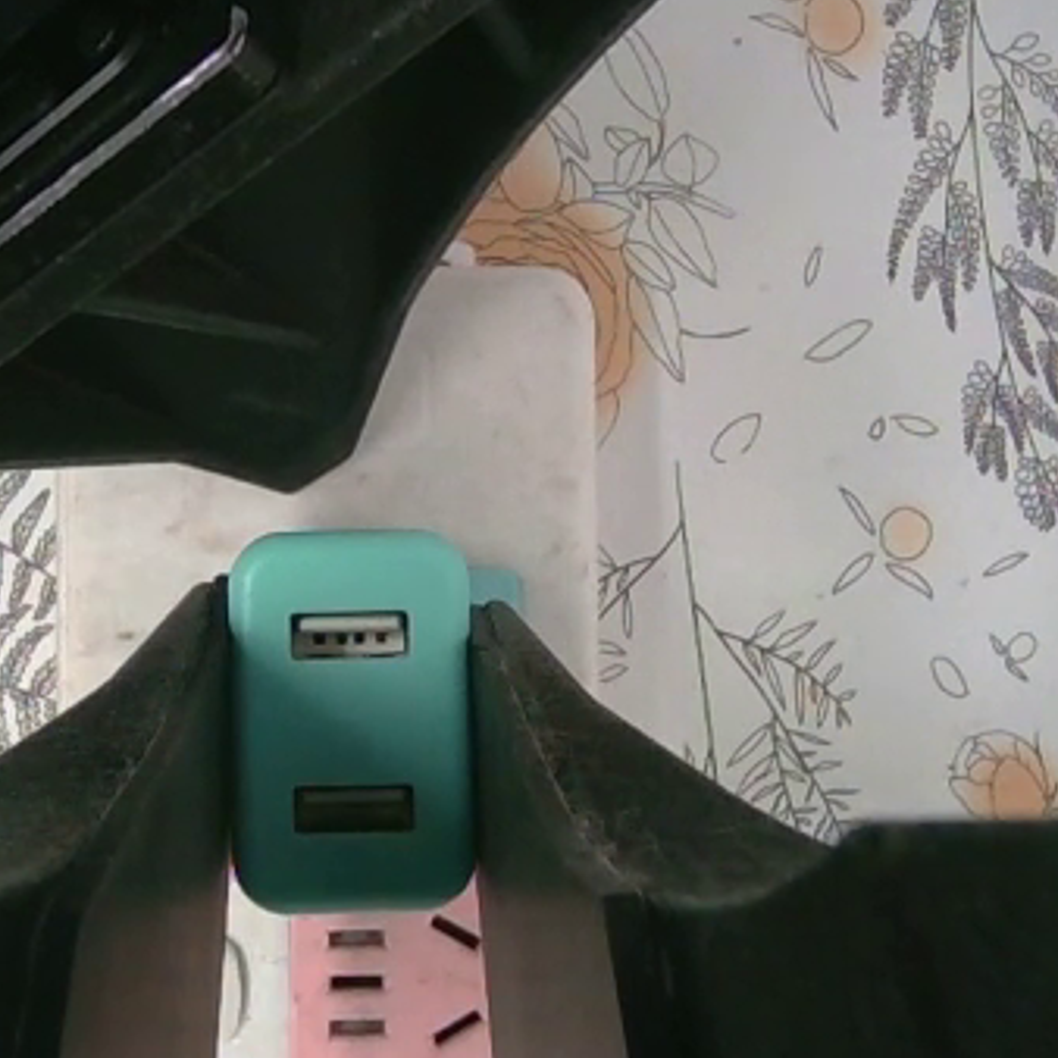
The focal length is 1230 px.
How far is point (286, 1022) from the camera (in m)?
0.17
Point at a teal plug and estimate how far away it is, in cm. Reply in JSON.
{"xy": [349, 624], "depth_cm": 13.0}
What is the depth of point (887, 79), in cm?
21.3
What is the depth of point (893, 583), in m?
0.21
